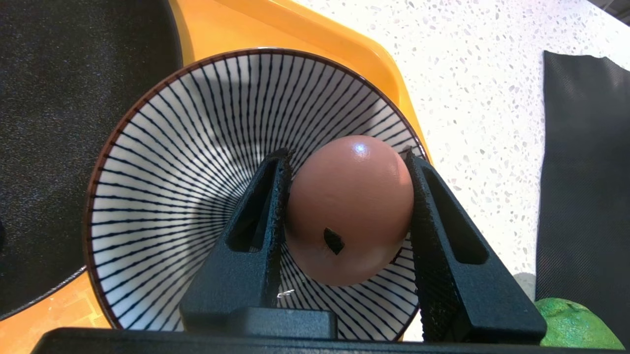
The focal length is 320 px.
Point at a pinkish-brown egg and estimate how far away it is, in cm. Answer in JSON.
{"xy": [349, 211], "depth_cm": 9.5}
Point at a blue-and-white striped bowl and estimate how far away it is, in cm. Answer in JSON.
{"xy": [187, 172], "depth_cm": 12.4}
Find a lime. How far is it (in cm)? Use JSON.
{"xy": [574, 324], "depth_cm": 16.2}
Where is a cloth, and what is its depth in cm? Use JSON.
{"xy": [585, 172], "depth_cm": 23.6}
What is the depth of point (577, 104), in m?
0.24
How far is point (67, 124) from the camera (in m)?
0.13
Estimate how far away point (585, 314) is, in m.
0.17
